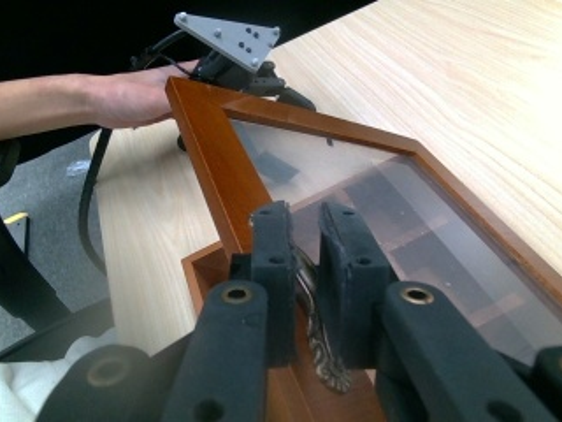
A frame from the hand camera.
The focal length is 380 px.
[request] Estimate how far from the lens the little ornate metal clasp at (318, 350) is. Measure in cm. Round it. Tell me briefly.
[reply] Somewhere near 10 centimetres.
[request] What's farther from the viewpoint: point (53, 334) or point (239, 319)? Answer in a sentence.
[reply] Point (53, 334) lies farther out.
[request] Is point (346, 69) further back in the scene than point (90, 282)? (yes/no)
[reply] no
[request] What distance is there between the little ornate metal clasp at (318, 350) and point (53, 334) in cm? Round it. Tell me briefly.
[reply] roughly 53 centimetres
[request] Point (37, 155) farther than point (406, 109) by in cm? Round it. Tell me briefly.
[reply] Something like 103 centimetres.
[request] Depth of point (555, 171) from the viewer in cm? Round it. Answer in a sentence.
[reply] The camera is 32 centimetres from point (555, 171).
